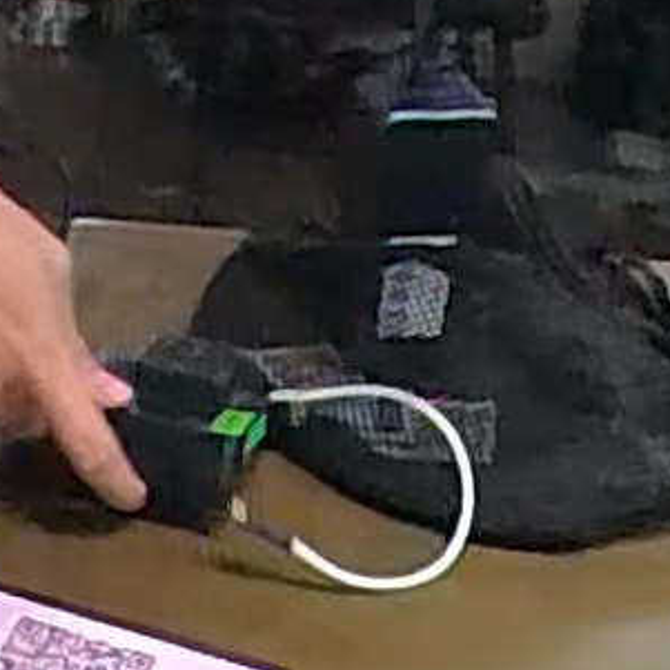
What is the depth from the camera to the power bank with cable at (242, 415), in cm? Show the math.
Edges: (109, 366), (480, 495)
Physical span across the line of sight ≈ 15.8 cm
Span in the image = √((480 − 109)² + (495 − 366)²) = 393 px
Focal length ≈ 1530 px
Distance = focal length × physical span ÷ span in the image = 1530 × 15.8 ÷ 393 = 61.5 cm
